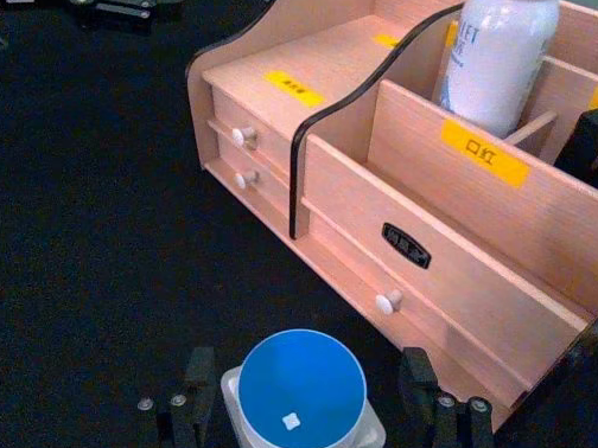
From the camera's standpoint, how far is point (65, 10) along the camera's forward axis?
324 millimetres

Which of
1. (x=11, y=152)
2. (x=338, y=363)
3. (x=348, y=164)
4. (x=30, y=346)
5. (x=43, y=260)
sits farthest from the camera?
(x=11, y=152)

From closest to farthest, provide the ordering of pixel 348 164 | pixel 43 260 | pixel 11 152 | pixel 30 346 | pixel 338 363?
pixel 338 363 → pixel 348 164 → pixel 30 346 → pixel 43 260 → pixel 11 152

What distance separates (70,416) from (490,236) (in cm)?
24.7

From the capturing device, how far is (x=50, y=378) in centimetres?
25.3

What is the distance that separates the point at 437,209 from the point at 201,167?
0.19m

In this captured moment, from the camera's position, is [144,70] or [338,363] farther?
[144,70]

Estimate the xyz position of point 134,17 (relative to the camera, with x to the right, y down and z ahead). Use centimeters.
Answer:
(-11.6, -14.6, 32.2)

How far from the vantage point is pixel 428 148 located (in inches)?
10.69

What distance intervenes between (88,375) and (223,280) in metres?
0.10

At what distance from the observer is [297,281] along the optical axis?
0.31 metres

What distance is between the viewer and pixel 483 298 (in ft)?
0.69

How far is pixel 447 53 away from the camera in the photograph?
30.2cm

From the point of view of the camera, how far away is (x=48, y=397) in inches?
9.70

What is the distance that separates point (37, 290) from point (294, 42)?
0.25 metres

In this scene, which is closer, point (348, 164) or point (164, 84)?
point (348, 164)

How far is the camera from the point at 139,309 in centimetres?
28.6

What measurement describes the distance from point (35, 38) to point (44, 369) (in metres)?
0.44

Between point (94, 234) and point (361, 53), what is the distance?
0.23m

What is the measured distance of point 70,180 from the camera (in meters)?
0.37

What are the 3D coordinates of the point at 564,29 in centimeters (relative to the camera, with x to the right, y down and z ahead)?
(16.4, -12.1, 29.0)

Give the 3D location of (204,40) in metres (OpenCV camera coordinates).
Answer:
(-0.113, -0.220, 0.552)

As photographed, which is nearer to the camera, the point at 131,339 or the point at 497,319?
the point at 497,319
